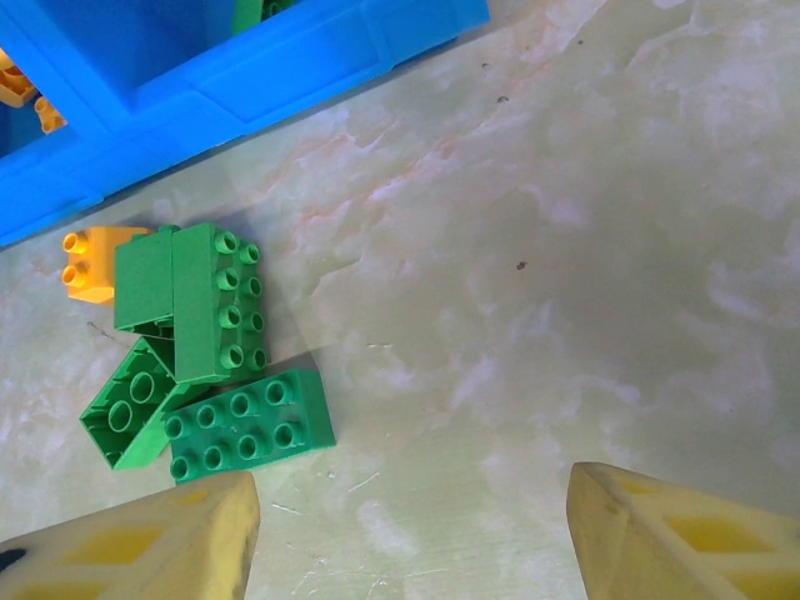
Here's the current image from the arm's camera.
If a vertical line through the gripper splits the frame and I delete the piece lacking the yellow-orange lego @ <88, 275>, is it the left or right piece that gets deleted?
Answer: Right
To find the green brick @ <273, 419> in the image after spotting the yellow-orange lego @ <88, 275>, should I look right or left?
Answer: Right
